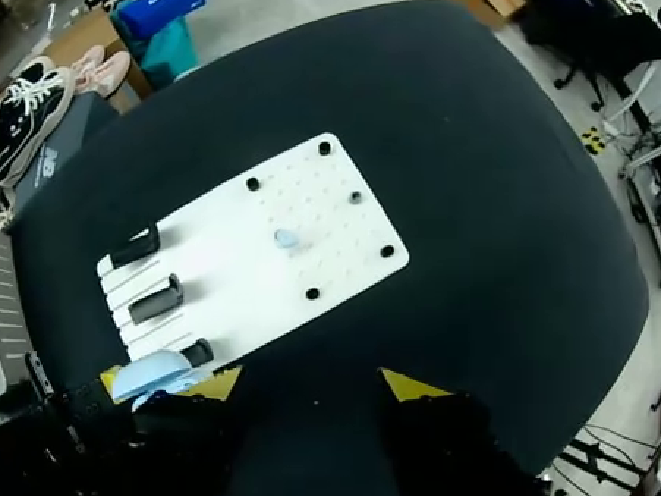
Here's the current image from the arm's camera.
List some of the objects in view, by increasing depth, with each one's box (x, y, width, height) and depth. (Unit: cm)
white perforated board: [97, 134, 313, 237], 26.0 cm
pink sneaker: [76, 51, 56, 47], 56.6 cm
pink sneaker: [69, 45, 37, 47], 58.5 cm

